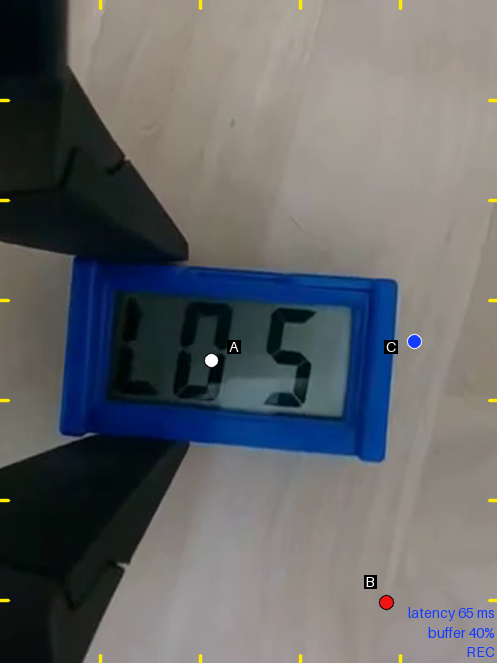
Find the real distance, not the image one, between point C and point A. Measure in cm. Close to 4.8 centimeters.
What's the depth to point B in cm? 11.8 centimeters, roughly.
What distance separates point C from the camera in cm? Approximately 11.5 centimeters.
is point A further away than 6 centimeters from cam yes
